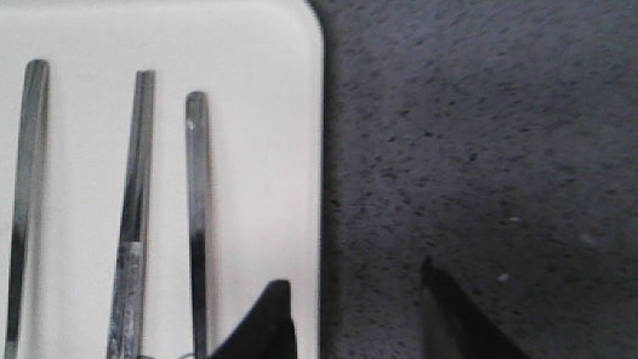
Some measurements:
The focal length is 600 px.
**How do I reposition the tool tip sideways and up or down so it's aimed at the white plate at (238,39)?
[A] 2.1 inches right / 1.0 inches down
[B] 2.1 inches left / 1.0 inches down
[C] 2.1 inches left / 1.0 inches up
[D] 2.1 inches right / 1.0 inches up**
C

**Question for the scene: gripper goes 4.8 inches ahead in its facing direction — is the white plate still beyond it?
[A] No
[B] Yes**
B

